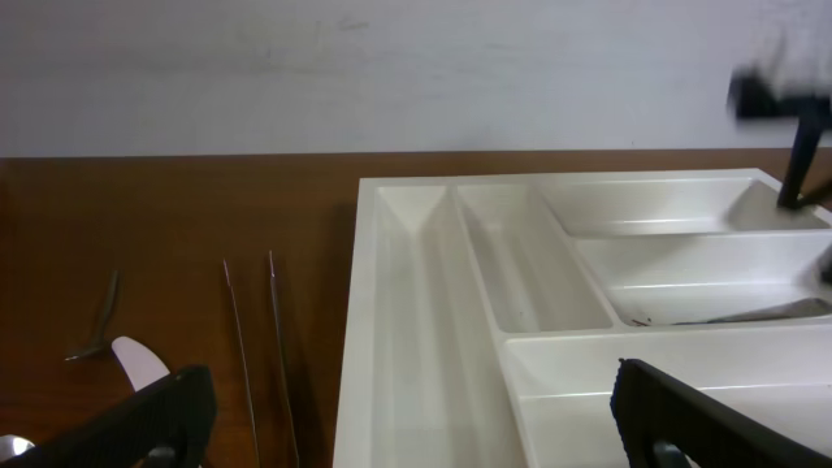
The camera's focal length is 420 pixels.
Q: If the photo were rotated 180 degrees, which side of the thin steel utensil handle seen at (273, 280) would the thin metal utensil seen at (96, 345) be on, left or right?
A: right
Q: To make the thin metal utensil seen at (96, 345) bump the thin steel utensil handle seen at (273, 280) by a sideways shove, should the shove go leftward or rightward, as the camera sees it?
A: rightward
